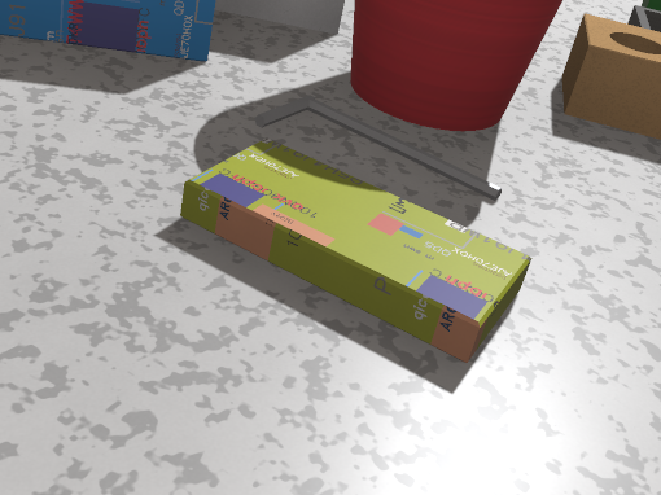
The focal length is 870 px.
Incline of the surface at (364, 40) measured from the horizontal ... 81 deg
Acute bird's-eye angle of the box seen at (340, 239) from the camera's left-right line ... 30 deg
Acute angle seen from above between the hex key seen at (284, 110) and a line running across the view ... 35 deg
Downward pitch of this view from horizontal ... 33 deg
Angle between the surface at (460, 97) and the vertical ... 9 deg
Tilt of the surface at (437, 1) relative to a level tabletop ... 81 deg
